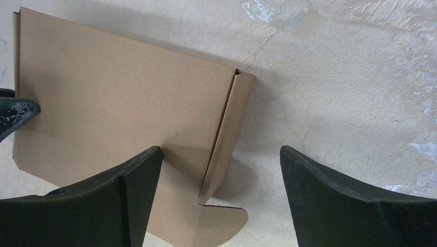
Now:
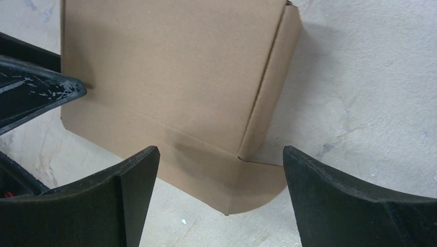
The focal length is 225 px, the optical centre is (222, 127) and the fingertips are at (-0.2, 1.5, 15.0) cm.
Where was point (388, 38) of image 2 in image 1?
[324, 81]
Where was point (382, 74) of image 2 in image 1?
[325, 111]
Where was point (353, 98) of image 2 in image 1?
[305, 133]
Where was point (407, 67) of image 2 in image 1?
[343, 104]
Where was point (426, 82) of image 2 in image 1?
[360, 115]
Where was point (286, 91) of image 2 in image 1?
[247, 132]
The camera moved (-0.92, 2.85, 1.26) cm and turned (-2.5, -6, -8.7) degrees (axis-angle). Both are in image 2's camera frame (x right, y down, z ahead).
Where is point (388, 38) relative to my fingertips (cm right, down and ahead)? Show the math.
Same point in image 1: (324, 81)
Lens distortion: small
Corrected for the turn = (324, 81) rotated by (2.5, 6, 8.7) degrees = (362, 87)
Parallax in y = 87 − 38 = 49 px
Pixels from centre = 87 − 127 = -40 px
Depth = (focal length × move down − pixels from centre × move ahead) ÷ parallax = (225 × 2.85 − (-40) × 1.26) ÷ 49 = (641.25 − (-50.4)) ÷ 49 = 691.65 ÷ 49 = 14.1 cm
Right of the camera ≈ 10.6 cm
Down from the camera ≈ -5.7 cm
From the fingertips = (right, down, depth) − fingertips = (10.6, -5.7, 14.1) − (-0.2, 1.5, 15.0) = (10.8, -7.2, -0.9) cm
Would the fingertips close on that exact spot? no
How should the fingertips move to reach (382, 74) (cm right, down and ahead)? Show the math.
Same point in image 1: (325, 111)
Lens distortion: small
Corrected for the turn = (325, 111) rotated by (2.5, 6, 8.7) degrees = (357, 119)
Parallax in y = 119 − 74 = 45 px
Pixels from centre = 119 − 127 = -8 px
Depth = (focal length × move down − pixels from centre × move ahead) ÷ parallax = (225 × 2.85 − (-8) × 1.26) ÷ 45 = (641.25 − (-10.08)) ÷ 45 = 651.33 ÷ 45 = 14.5 cm
Right of the camera ≈ 10.5 cm
Down from the camera ≈ -3.4 cm
From the fingertips = (right, down, depth) − fingertips = (10.5, -3.4, 14.5) − (-0.2, 1.5, 15.0) = (10.7, -4.9, -0.5) cm
Would the fingertips close on that exact spot? no
